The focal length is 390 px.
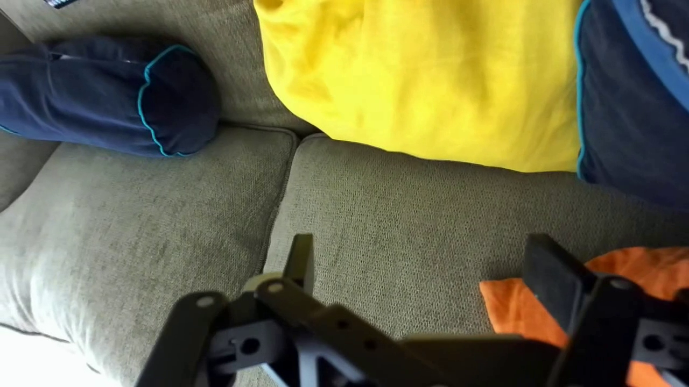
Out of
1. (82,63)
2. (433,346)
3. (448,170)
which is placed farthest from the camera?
(82,63)

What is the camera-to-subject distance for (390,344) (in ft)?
0.277

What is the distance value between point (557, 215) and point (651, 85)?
0.748 feet

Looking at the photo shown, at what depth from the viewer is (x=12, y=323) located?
0.727 m

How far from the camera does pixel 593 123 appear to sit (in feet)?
0.878

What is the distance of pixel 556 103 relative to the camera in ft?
1.030

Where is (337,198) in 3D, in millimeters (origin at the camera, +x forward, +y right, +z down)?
(504, -12, 3)

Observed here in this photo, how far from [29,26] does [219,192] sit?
1.526ft

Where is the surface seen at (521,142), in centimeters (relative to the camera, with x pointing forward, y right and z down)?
(35.0, 15.5, -4.8)

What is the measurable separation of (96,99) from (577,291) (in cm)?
62.3

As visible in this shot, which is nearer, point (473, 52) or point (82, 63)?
point (473, 52)

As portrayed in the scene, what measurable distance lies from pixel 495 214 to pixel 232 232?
36.6 centimetres

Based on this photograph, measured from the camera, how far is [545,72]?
286 mm

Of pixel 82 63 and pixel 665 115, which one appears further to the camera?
pixel 82 63

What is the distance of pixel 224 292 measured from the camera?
56.2 centimetres

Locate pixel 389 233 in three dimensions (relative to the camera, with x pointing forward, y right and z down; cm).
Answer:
(45.3, 4.8, 4.3)

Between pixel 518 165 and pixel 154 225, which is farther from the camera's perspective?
pixel 154 225

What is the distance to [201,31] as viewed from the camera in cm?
55.5

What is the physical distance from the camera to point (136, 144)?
579 millimetres

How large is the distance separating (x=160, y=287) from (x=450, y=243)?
16.26 inches

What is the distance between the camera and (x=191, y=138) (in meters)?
0.601

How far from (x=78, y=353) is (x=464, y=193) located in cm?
65.3

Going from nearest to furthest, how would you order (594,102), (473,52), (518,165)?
(594,102), (473,52), (518,165)
